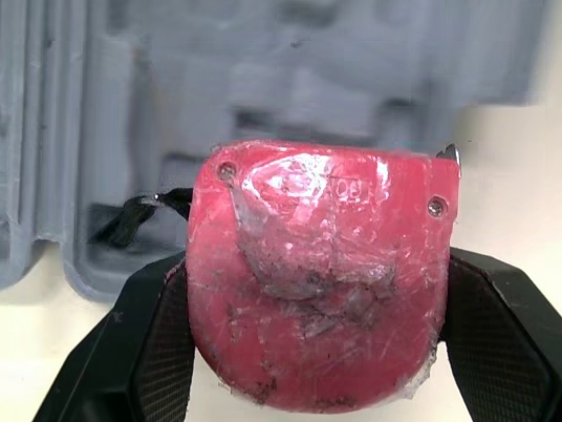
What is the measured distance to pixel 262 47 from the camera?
0.451 ft

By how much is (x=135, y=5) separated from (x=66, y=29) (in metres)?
0.023

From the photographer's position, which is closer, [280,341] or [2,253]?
[280,341]

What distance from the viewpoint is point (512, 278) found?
74 mm

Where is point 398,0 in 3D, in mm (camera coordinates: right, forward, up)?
(40, 140, 71)

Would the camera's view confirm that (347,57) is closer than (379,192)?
No

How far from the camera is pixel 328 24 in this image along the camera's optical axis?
13.8cm

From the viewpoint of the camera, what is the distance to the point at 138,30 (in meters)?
0.132

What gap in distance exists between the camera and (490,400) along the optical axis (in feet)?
0.232

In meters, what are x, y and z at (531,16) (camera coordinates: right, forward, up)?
(0.075, 0.124, 0.058)

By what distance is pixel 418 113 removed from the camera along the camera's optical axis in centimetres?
14.3

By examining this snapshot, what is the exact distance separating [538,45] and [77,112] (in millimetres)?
142

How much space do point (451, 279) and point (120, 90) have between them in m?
0.111

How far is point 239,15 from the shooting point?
137 millimetres

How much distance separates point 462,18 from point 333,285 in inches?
4.12

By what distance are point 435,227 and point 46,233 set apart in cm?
11.6

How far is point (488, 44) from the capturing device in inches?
5.08

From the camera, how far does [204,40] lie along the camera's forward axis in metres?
0.136

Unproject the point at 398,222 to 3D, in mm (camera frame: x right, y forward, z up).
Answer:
(23, 82, -2)

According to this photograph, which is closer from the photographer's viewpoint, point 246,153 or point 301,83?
point 246,153

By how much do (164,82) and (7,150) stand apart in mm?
54
